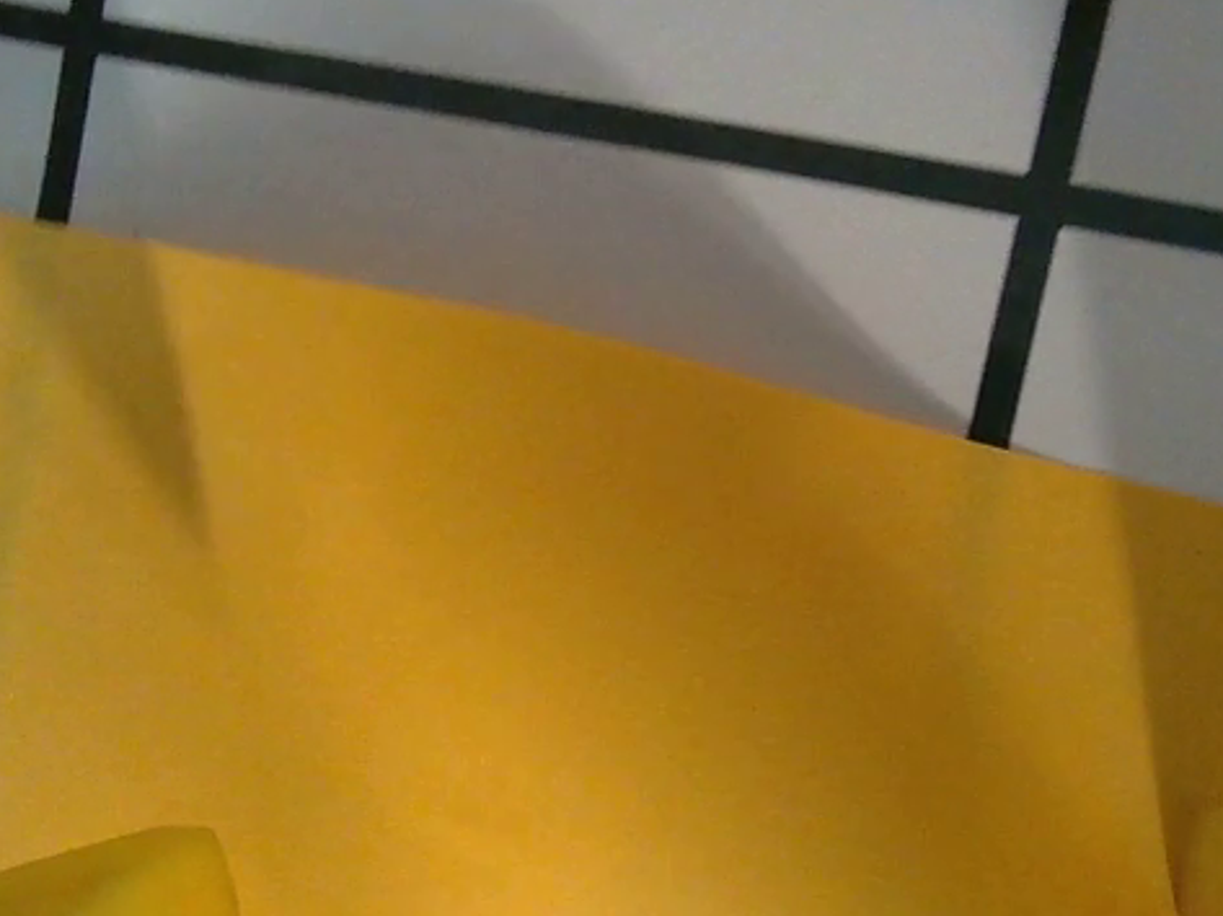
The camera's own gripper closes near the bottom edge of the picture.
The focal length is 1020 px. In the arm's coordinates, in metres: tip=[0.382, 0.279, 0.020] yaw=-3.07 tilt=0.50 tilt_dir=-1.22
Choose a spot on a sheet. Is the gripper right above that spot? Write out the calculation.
Sheet: at (627, 772)
Where the gripper would land: (709, 848)
Offset right in the image ≈ -0.009 m
Offset up in the image ≈ 0.007 m
Image right, in the arm's axes = (cos(yaw), sin(yaw)) = (cos(-3.07), sin(-3.07)) = (-0.997, -0.072)
Image up, in the arm's axes = (-sin(yaw), cos(yaw)) = (0.072, -0.997)
Move = offset right × image right + offset up × image up = -0.009 × (-0.997, -0.072) + 0.007 × (0.072, -0.997) = (0.009, -0.006) m
New position = tip + move = (0.382, 0.279) + (0.009, -0.006) = (0.391, 0.273) m
Length of the move = √(0.009² + (-0.006)²) = 0.011 m
Lined up (within 0.02 m)? 0.011 < 0.02, so yes
